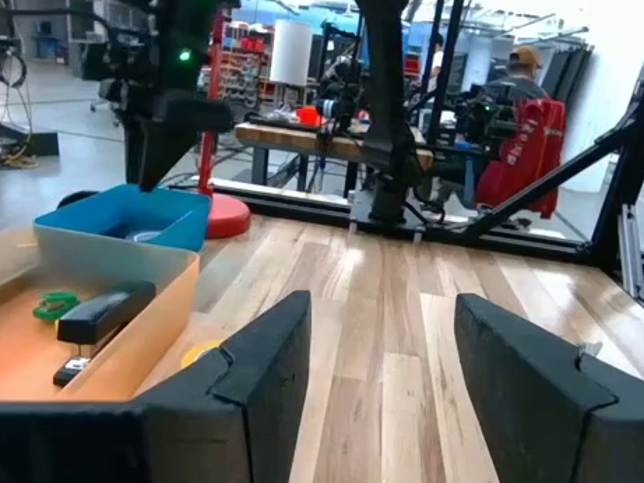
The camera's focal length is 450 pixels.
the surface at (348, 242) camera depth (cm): 72
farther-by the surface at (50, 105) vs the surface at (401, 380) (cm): 482
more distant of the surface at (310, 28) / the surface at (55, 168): surface at (55, 168)
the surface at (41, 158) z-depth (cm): 408
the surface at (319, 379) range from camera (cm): 40
